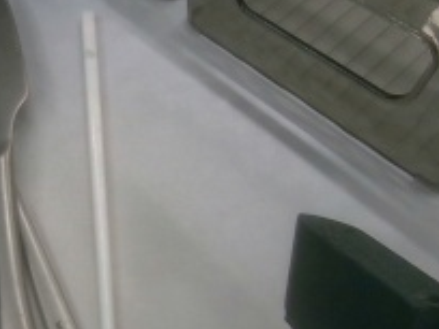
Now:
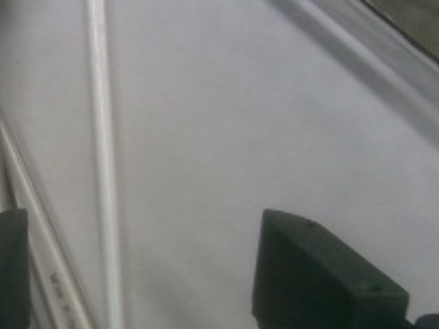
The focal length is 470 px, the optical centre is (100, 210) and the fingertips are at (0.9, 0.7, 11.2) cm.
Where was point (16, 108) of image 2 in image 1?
[30, 191]
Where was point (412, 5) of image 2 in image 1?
[342, 103]
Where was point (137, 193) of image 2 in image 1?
[128, 256]
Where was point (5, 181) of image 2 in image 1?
[20, 248]
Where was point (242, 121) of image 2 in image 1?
[212, 196]
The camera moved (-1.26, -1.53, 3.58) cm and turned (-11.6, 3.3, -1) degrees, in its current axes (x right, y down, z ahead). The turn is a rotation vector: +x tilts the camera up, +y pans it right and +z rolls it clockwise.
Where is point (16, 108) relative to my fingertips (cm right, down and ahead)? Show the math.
Match in image 1: (30, 191)
Lens distortion: small
With the camera's turn undone = (30, 191) rotated by (11.6, -3.3, 1) degrees = (1, 91)
Shift in y = 91 - 108 = -17 px
Pixels from centre = 91 - 210 = -119 px
Depth = (focal length * move down - pixels from centre * move ahead) / shift = (470 * (-1.53) - (-119) * 3.58) / (-17) = (-719.1 - (-426.02)) / (-17) = -293.08 / (-17) = 17.2 cm
Right of the camera = (x - centre x) * depth / focal length = (16 - 100) * 17.2 / 470 = -3.1 cm
Down from the camera = (y - centre y) * depth / focal length = (108 - 210) * 17.2 / 470 = -3.7 cm
From the fingertips = (right, down, depth) - fingertips = (-3.1, -3.7, 17.2) - (0.9, 0.7, 11.2) = (-4.0, -4.4, 6.0) cm
Between the fingers? no
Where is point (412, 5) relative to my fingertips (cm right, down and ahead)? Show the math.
Match in image 1: (342, 103)
Lens distortion: small
With the camera's turn undone = (342, 103) rotated by (11.6, -3.3, 1) degrees = (326, 6)
Shift in x = 326 - 412 = -86 px
Pixels from centre = 326 - 100 = 226 px
Depth = (focal length * move right - pixels from centre * move ahead) / shift = (470 * (-1.26) - 226 * 3.58) / (-86) = (-592.2 - 809.08) / (-86) = -1401.28 / (-86) = 16.3 cm
Right of the camera = (x - centre x) * depth / focal length = (412 - 100) * 16.3 / 470 = 10.8 cm
Down from the camera = (y - centre y) * depth / focal length = (5 - 210) * 16.3 / 470 = -7.1 cm
From the fingertips = (right, down, depth) - fingertips = (10.8, -7.1, 16.3) - (0.9, 0.7, 11.2) = (9.9, -7.8, 5.1) cm
Between the fingers? no
